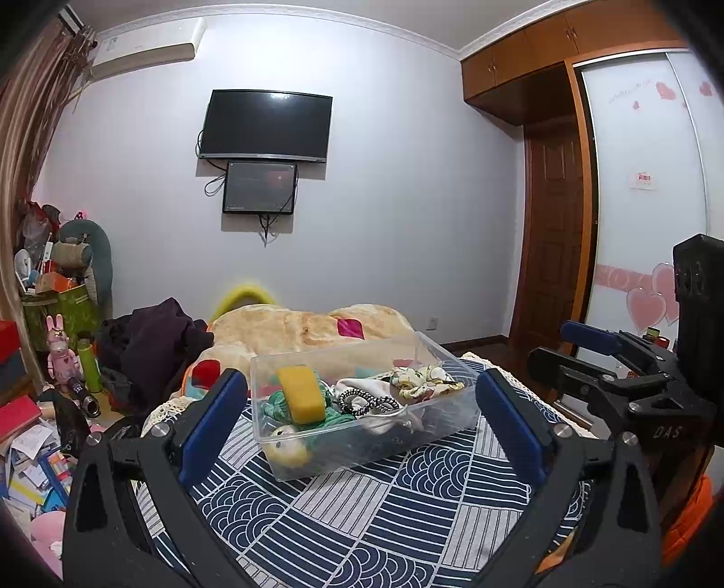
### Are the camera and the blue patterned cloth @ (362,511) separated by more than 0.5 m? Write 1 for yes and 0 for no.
0

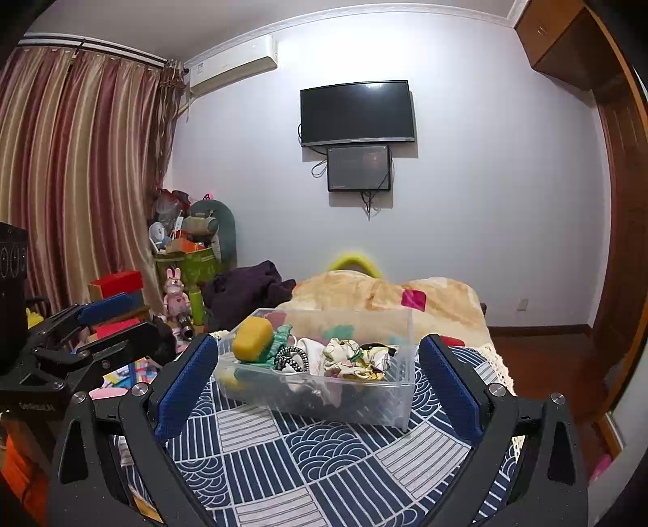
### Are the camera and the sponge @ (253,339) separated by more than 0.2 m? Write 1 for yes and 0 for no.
1

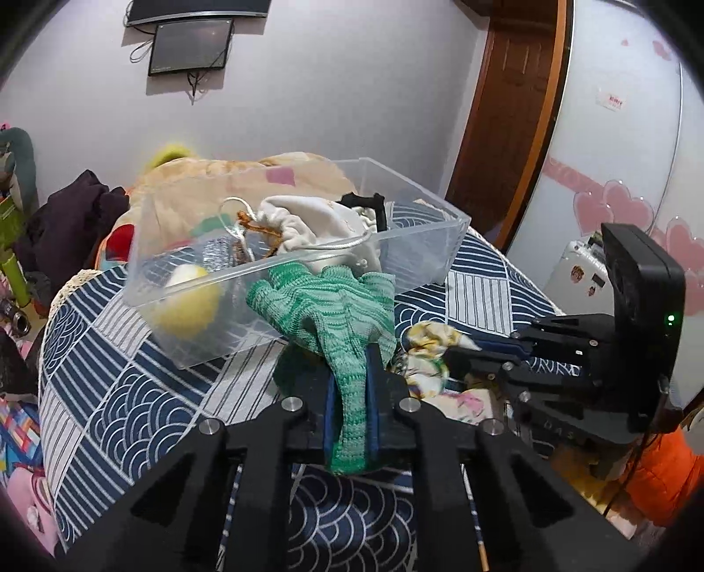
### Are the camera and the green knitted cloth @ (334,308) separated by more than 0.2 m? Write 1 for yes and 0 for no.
0

